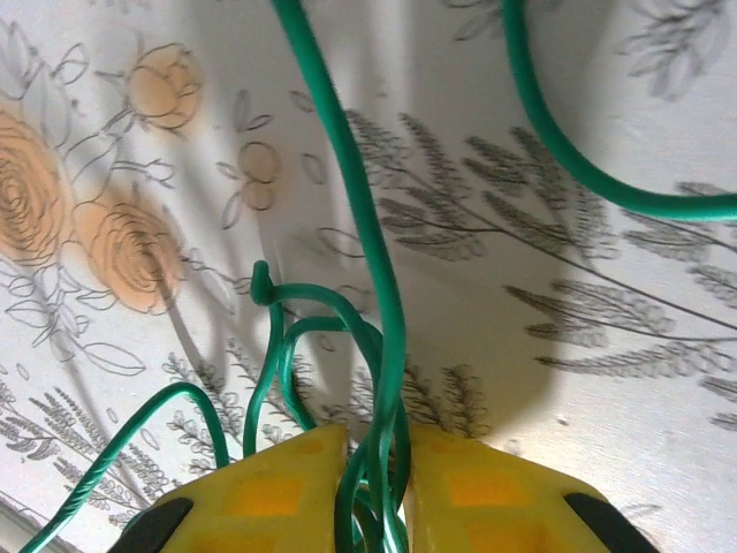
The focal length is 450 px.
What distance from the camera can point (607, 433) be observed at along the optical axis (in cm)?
7.8

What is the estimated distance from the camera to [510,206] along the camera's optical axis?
75 mm

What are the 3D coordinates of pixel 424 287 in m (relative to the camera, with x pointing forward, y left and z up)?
(0.083, -0.010, -0.002)

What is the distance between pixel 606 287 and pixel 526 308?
0.013 m

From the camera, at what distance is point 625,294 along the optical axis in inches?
2.83

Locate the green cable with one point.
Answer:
(369,242)

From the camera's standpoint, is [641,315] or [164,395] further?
[164,395]

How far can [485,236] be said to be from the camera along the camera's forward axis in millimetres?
77

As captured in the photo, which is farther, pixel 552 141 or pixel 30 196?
pixel 30 196

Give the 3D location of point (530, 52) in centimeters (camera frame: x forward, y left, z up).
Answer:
(6.8, -2.4, 3.4)

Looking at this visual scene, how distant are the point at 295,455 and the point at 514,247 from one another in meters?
0.051

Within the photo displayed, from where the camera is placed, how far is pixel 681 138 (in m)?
0.064

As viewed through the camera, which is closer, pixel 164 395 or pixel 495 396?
pixel 495 396

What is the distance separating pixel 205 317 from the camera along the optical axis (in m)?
0.103

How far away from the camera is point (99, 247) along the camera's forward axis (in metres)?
0.108

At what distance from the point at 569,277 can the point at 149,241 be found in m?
0.089

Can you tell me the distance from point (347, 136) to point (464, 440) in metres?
0.059

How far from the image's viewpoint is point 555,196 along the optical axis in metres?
0.072
